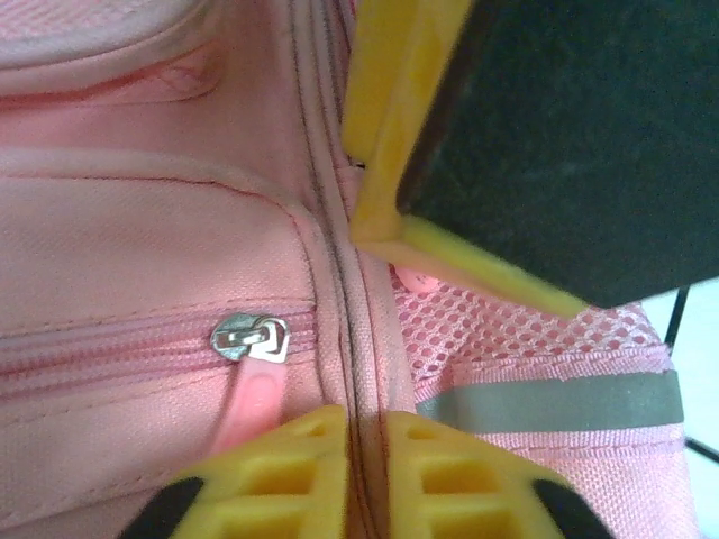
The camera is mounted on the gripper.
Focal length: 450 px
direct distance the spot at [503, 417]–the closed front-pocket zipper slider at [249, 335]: 58mm.
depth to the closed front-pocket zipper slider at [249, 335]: 91mm.
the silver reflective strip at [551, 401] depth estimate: 97mm.
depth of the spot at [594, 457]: 93mm.
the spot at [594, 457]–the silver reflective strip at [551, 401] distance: 14mm.
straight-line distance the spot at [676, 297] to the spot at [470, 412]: 118mm.
